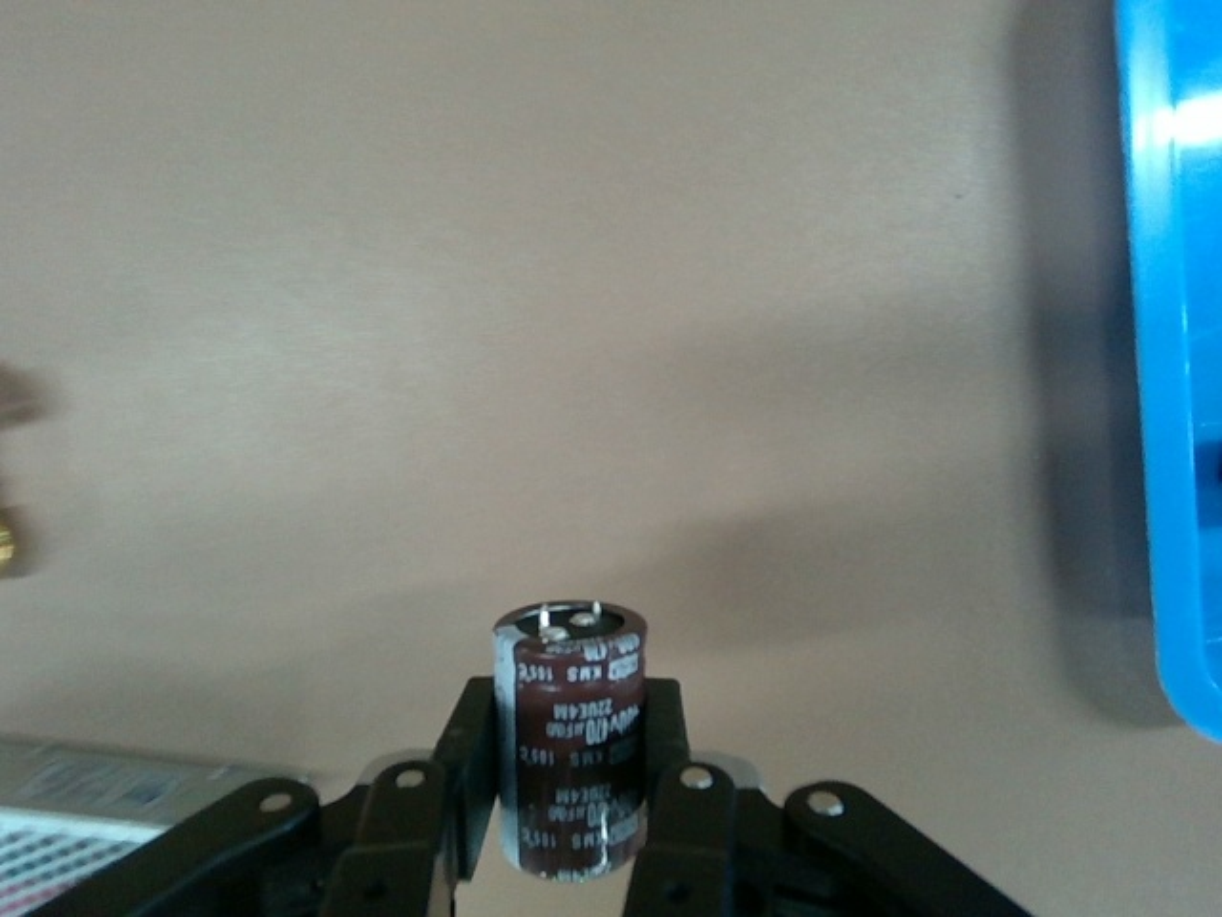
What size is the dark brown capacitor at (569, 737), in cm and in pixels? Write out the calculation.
Physical span ≈ 5.1 cm
Opposite edges: (569, 600), (569, 881)
Span in the image = 881 - 600 = 281 px
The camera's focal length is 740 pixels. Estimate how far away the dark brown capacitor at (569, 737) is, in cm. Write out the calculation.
Depth = focal length * physical span / span in the image = 740 * 5.1 / 281 = 13.4 cm
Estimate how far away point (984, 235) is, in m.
0.239
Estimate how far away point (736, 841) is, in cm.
10.4
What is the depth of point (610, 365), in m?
0.246
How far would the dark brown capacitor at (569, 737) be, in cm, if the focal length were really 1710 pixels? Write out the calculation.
Depth = focal length * physical span / span in the image = 1710 * 5.1 / 281 = 31.0 cm
